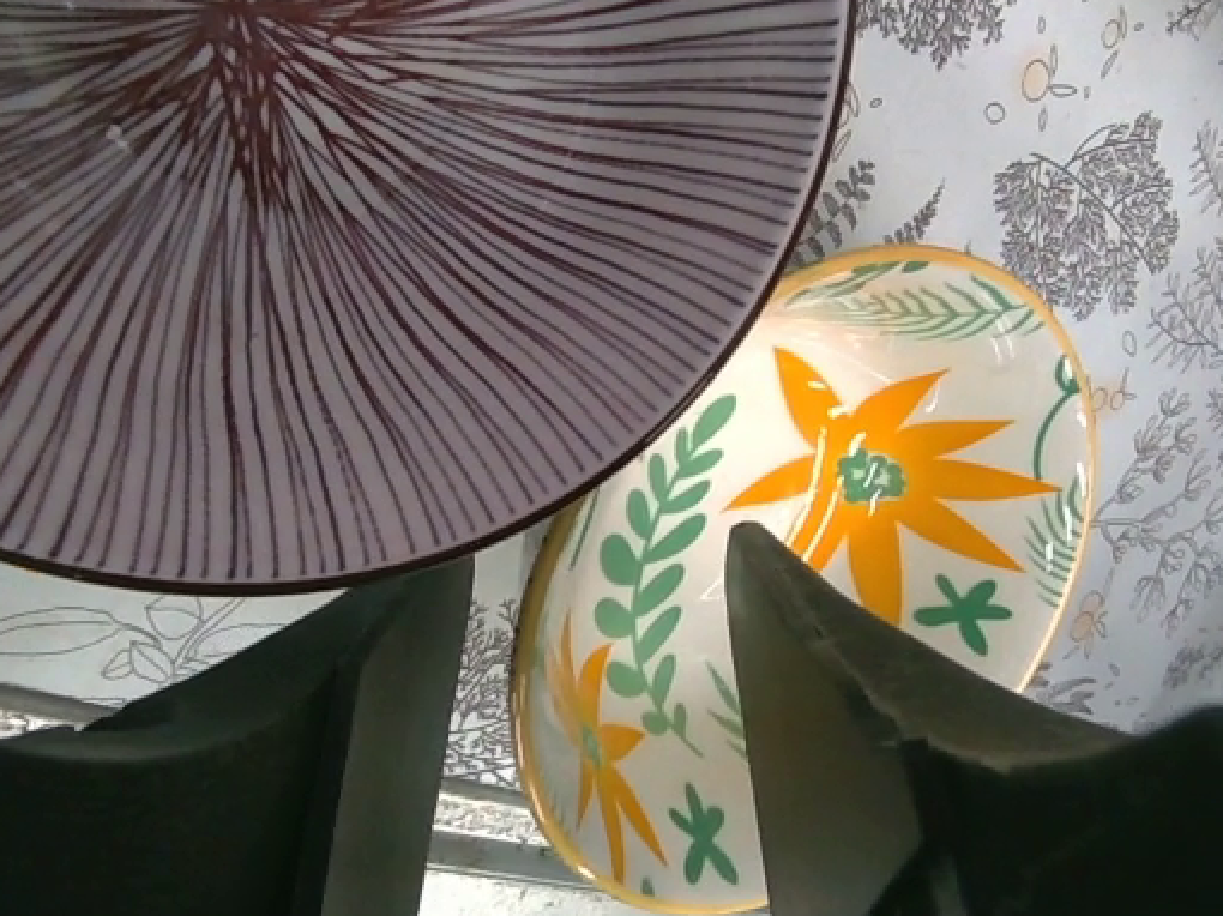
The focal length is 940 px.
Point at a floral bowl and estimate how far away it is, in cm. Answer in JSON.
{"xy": [895, 420], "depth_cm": 19.5}
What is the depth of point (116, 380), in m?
0.10
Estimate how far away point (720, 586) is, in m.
0.20
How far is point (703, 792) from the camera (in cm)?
18.0
